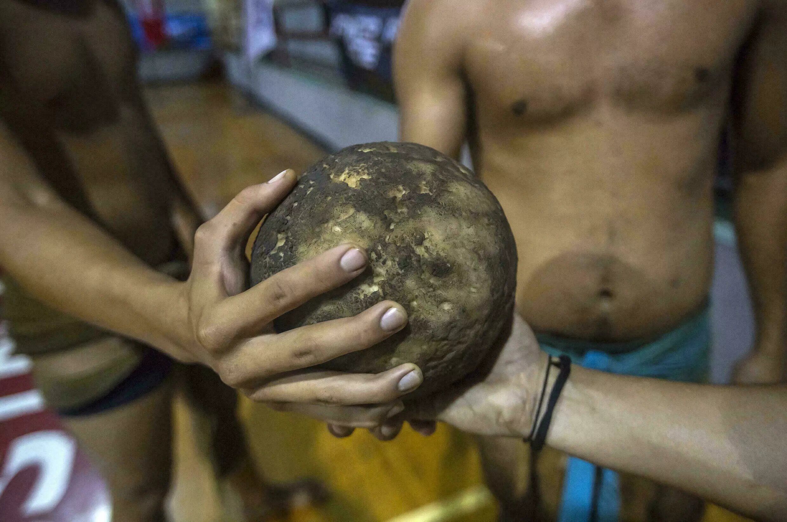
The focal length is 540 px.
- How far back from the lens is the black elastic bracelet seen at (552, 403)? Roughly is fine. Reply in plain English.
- Close to 34cm.
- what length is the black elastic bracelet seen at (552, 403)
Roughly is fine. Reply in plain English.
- Maybe 6cm.
